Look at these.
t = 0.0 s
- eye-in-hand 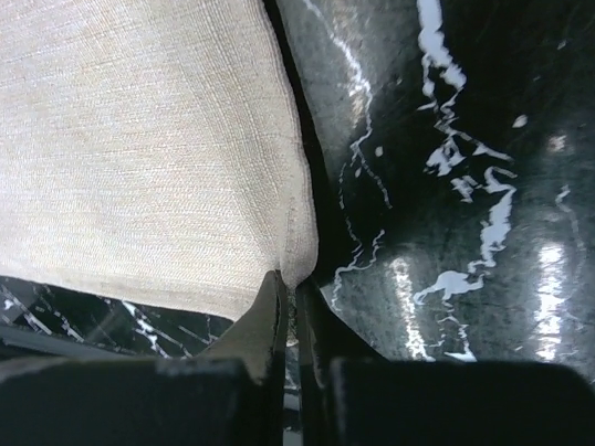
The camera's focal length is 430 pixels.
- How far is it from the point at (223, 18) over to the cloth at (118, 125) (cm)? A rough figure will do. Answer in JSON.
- {"result_cm": 6}
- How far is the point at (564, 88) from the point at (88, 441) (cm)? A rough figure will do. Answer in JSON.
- {"result_cm": 10}
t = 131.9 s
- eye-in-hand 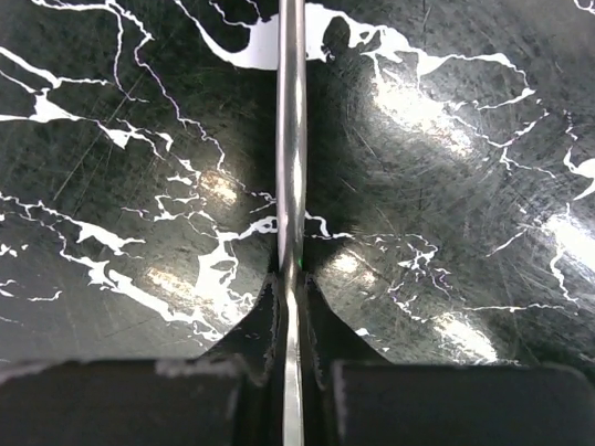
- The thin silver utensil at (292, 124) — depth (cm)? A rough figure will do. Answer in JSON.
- {"result_cm": 12}
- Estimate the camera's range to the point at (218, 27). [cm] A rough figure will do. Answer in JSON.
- {"result_cm": 11}
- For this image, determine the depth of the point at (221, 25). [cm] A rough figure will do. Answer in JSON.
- {"result_cm": 11}
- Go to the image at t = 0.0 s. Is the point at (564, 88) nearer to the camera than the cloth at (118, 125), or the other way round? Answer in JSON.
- {"result": "point at (564, 88)"}
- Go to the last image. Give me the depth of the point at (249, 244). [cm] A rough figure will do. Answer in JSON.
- {"result_cm": 14}
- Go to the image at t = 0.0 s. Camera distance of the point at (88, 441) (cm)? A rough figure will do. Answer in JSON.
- {"result_cm": 3}
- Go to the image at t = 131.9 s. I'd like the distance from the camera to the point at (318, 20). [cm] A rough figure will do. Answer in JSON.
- {"result_cm": 11}
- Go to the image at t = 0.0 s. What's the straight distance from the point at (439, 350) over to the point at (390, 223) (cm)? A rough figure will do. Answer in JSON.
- {"result_cm": 5}
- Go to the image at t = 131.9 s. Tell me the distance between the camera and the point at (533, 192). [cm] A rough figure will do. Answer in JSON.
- {"result_cm": 13}
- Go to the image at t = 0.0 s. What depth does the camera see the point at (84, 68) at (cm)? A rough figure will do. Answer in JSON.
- {"result_cm": 13}
